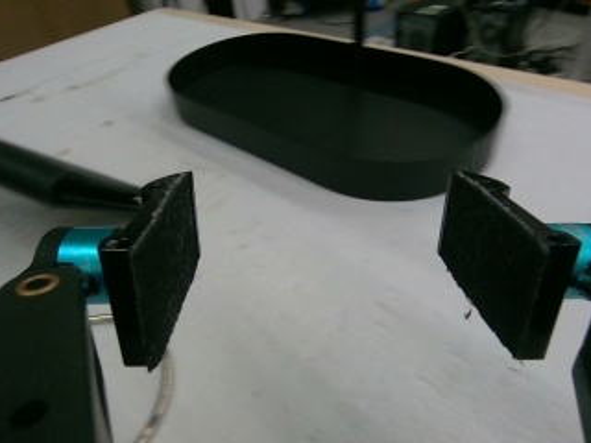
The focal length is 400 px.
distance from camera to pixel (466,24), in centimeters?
150.3 centimeters
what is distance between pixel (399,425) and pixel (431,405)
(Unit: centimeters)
1.5 centimeters
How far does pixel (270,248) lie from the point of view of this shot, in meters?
0.230 meters
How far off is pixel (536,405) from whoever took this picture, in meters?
0.155 meters
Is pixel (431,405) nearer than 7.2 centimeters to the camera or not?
no
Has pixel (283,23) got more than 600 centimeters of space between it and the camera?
no
